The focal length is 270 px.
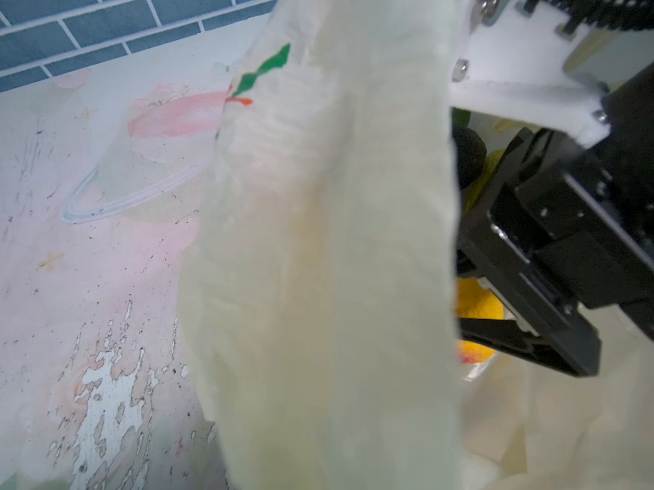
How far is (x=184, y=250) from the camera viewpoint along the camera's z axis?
261 millimetres

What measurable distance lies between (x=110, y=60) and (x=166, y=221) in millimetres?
336

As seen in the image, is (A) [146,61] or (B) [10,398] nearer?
(B) [10,398]

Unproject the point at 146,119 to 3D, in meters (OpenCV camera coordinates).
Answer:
(-0.233, -0.151, 0.358)

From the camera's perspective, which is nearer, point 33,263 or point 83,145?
point 33,263

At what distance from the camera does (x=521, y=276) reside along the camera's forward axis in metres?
0.084

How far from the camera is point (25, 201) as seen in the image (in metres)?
0.301

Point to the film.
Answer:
[325,254]

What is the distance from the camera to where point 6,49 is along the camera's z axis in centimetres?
39.4

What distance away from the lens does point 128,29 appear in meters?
0.444

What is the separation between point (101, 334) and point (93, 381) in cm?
3.6

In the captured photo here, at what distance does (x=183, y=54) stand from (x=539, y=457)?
1.933 ft

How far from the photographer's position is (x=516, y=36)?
0.284 feet

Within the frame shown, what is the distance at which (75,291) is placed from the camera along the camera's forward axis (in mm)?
244

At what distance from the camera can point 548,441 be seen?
0.583 ft

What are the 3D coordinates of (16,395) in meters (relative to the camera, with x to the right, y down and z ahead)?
(-0.244, 0.110, 0.199)

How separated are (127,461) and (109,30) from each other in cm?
55.2

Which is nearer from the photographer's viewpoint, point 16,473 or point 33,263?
point 16,473
